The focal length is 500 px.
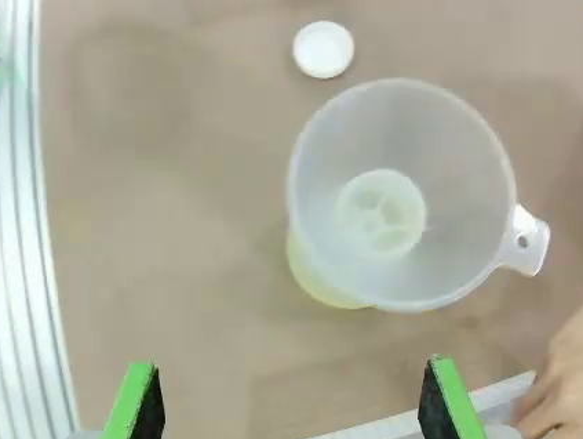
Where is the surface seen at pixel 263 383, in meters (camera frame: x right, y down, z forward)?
(-0.022, 0.135, 0.398)

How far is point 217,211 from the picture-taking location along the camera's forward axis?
0.421 m

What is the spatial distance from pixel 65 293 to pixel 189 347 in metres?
0.123

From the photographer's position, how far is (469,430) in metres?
0.101

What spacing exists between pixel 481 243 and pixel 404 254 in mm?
47

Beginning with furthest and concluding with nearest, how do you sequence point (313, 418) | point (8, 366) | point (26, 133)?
point (26, 133) → point (8, 366) → point (313, 418)

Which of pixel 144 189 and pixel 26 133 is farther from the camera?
pixel 26 133

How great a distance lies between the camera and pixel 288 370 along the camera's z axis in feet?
1.312

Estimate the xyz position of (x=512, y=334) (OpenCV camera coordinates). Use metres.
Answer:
(0.196, 0.099, 0.404)

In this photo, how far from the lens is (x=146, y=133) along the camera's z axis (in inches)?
17.05

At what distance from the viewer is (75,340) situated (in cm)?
40.3

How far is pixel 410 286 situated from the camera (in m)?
0.211

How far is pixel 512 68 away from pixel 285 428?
0.394 m

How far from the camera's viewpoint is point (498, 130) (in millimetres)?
432

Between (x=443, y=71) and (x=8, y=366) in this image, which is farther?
(x=8, y=366)

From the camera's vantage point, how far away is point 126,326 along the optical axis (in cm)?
40.5

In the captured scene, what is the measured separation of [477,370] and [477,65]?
281 millimetres

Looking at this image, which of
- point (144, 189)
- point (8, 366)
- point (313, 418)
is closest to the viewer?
point (313, 418)

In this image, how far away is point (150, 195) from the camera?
16.68 inches

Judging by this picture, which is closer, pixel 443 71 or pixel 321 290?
pixel 321 290

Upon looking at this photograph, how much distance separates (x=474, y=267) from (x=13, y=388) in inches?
22.31

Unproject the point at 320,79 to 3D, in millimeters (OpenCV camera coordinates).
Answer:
(27, -126, 439)

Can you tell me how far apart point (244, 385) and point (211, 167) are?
18.8 cm
